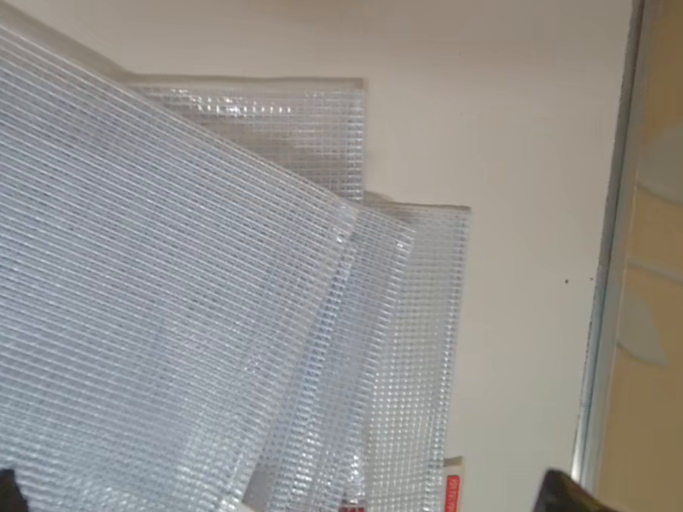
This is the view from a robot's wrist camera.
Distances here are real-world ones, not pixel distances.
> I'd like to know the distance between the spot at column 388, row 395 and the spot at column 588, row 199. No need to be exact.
~0.14 metres
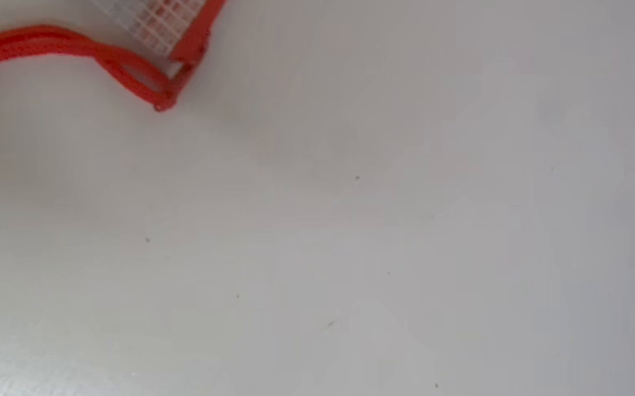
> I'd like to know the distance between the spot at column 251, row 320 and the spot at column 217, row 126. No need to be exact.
~0.06 metres
